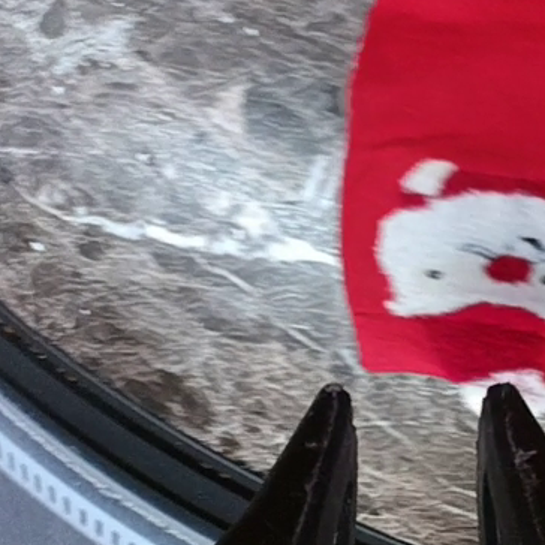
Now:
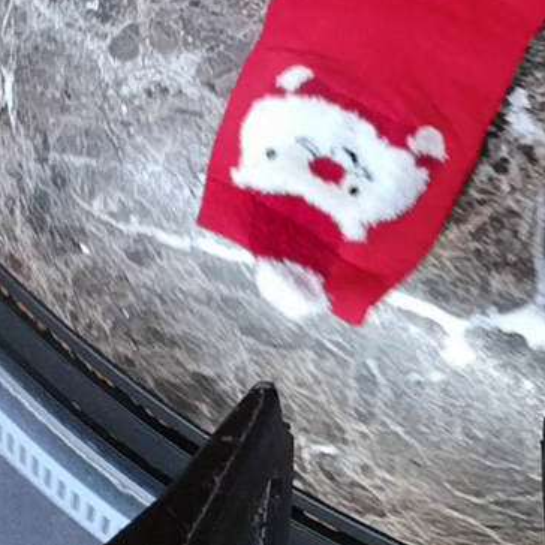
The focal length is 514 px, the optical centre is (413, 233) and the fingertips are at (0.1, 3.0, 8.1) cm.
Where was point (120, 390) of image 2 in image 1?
[91, 392]
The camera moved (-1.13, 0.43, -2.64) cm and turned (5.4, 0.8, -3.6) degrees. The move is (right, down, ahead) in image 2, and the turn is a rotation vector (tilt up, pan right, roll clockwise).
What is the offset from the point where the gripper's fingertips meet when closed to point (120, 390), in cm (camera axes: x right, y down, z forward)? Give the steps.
Match in image 1: (91, 392)
Lens distortion: too large to triangulate
Depth ≈ 20.2 cm
Right of the camera ≈ -13.4 cm
Down from the camera ≈ 7.2 cm
From the fingertips = (right, down, depth) − fingertips = (-13.4, 7.2, 20.2) − (0.1, 3.0, 8.1) = (-13.5, 4.2, 12.1) cm
Between the fingers? no
